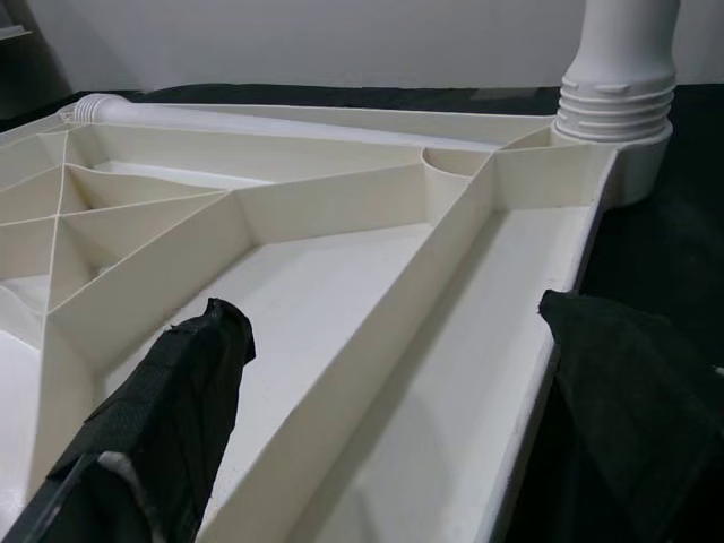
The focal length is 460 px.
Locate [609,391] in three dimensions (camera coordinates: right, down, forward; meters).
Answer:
(0.040, 0.020, 0.078)

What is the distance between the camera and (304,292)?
246 mm

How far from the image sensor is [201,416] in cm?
7.5

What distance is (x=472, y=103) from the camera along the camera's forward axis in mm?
484

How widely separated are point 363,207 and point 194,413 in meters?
0.216

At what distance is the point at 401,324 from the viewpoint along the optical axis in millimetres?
178

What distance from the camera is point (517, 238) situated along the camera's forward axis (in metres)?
0.243

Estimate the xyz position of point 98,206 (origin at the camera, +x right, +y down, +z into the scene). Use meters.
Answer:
(-0.200, -0.047, 0.344)

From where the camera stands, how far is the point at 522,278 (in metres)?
0.216

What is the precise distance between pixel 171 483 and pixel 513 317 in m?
0.159

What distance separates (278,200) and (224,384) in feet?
0.673

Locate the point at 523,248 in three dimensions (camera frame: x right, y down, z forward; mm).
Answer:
(79, -11, 235)

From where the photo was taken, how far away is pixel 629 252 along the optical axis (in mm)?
231

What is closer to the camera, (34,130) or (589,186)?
(589,186)

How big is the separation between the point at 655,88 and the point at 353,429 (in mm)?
221

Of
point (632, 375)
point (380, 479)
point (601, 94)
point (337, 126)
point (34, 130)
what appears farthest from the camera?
point (34, 130)

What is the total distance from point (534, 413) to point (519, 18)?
47.5cm

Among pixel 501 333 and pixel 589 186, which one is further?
pixel 589 186

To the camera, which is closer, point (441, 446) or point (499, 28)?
point (441, 446)

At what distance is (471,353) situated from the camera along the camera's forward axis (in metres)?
0.184

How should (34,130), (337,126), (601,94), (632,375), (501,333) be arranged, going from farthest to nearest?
1. (34,130)
2. (337,126)
3. (601,94)
4. (501,333)
5. (632,375)

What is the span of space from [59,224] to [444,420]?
24.0 centimetres

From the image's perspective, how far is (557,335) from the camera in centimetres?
9.7
